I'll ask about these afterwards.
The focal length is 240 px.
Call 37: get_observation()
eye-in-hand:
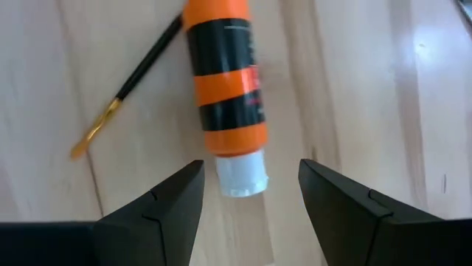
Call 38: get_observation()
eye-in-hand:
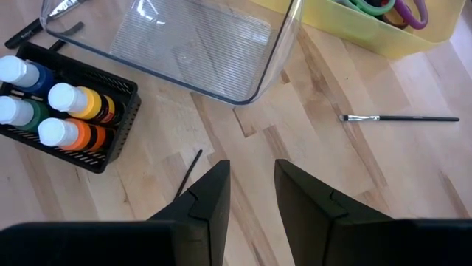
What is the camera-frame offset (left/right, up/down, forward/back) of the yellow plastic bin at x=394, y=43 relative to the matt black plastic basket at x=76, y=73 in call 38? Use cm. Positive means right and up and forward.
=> 39.4, 3.2, -1.9
